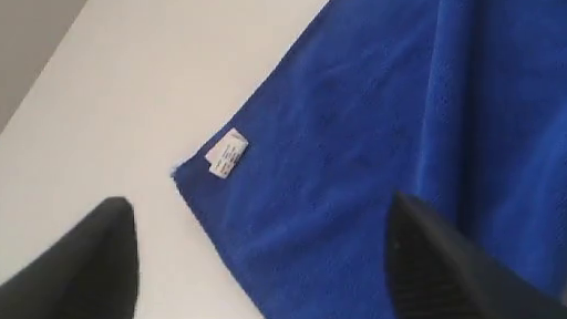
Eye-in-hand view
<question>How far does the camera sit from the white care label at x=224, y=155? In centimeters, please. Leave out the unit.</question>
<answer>37.9</answer>
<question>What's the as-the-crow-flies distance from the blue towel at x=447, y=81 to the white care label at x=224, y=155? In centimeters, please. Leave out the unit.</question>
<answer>15.9</answer>
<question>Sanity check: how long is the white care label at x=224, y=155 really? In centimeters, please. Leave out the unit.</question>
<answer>3.4</answer>
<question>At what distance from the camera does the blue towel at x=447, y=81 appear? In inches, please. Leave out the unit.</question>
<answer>11.6</answer>
